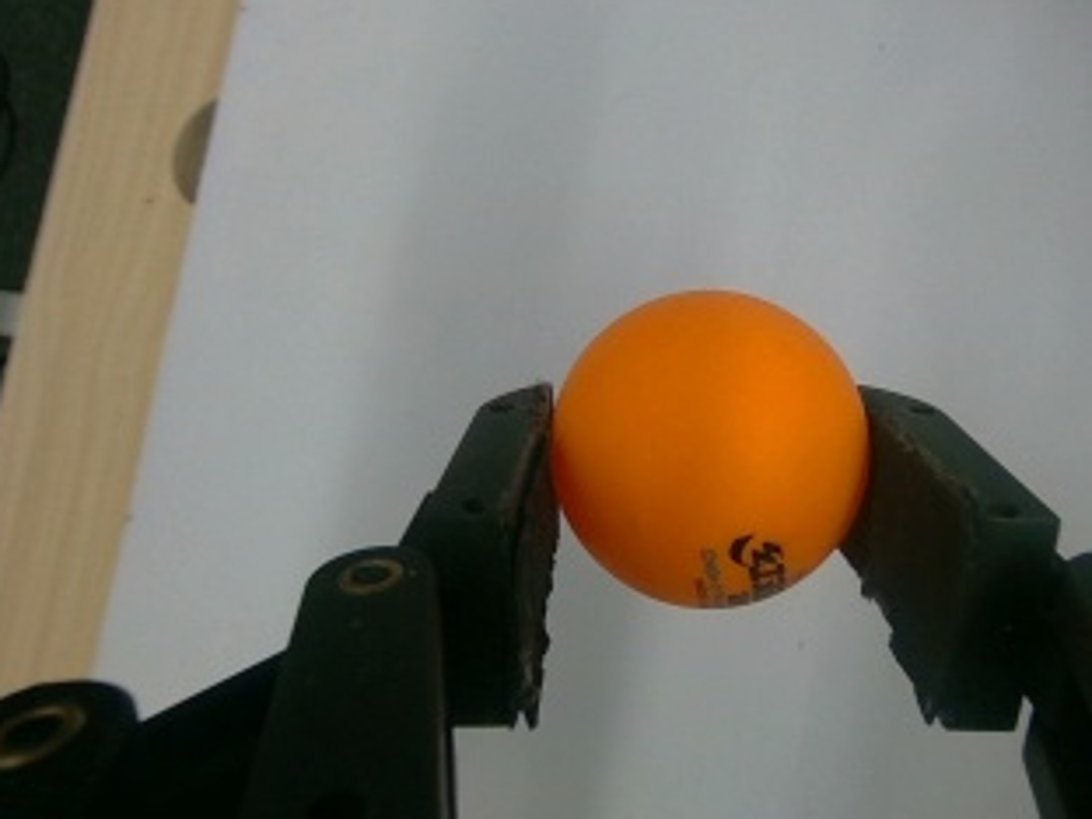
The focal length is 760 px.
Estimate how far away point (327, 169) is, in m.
0.281
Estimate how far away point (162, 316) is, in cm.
31.3
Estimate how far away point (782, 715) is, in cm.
22.7
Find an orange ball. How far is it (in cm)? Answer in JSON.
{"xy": [712, 432], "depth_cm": 7.5}
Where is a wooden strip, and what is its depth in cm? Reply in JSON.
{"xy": [26, 617], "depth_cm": 30.7}
